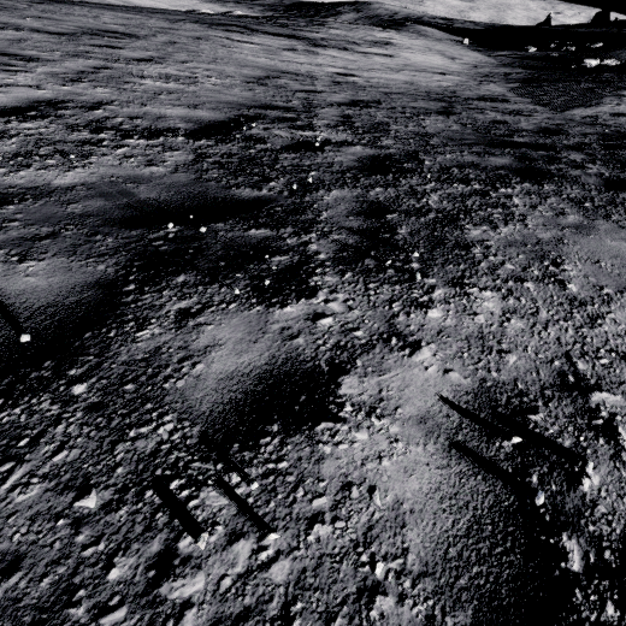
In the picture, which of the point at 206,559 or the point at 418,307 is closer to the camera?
the point at 206,559

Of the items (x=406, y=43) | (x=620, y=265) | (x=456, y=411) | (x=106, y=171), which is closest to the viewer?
(x=456, y=411)

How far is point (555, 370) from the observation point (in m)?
2.07

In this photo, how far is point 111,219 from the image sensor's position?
275 cm

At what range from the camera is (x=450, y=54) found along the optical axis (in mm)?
21545

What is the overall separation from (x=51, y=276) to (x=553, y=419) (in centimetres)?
270

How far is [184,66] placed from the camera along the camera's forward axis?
25.2 ft

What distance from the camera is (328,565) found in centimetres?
121

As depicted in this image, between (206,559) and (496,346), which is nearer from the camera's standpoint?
(206,559)

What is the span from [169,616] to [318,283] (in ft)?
5.68

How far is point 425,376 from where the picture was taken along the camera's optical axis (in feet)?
6.19

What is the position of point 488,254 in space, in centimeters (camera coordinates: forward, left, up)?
(299, -133, 44)

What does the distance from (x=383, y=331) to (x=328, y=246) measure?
0.95m

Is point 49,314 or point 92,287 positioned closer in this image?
point 49,314

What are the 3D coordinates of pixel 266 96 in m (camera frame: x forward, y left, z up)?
(7.00, 0.84, 3.87)

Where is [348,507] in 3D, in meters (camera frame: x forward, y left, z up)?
(1.36, -0.12, -0.69)

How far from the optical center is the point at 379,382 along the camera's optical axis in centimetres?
182

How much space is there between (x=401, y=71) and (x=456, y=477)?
14.9 metres

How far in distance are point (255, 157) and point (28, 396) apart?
3584mm

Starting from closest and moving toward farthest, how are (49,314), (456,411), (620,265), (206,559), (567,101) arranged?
(206,559), (456,411), (49,314), (620,265), (567,101)

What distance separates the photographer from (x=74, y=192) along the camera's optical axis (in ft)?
10.1

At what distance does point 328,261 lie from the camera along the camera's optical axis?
261cm

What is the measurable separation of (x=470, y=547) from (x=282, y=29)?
62.6 feet
